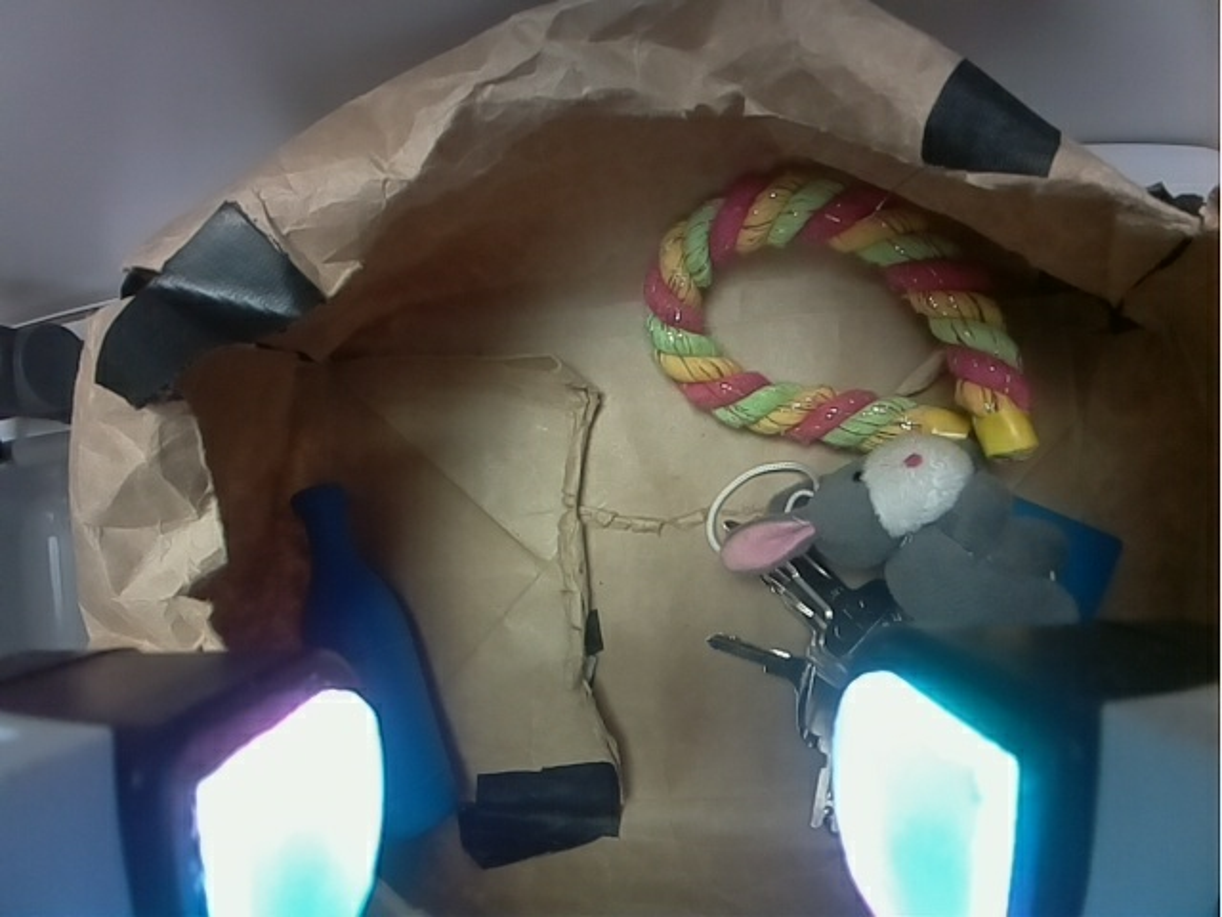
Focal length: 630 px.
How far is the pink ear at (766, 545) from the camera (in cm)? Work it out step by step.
Physical span ≈ 2.2 cm
Opposite edges: (722, 549), (809, 542)
Apparent span = √((809 − 722)² + (549 − 542)²) = 87 px
Distance from the camera = focal length × physical span / apparent span = 630 × 2.2 / 87 = 15.9 cm
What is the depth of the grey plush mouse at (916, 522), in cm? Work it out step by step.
Physical span ≈ 4.0 cm
Opposite edges: (895, 596), (940, 438)
Apparent span = √((940 − 895)² + (596 − 438)²) = 164 px
Distance from the camera = focal length × physical span / apparent span = 630 × 4.0 / 164 = 15.4 cm
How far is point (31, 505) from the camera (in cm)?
29.5
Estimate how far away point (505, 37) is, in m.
0.108
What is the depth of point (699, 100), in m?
0.120
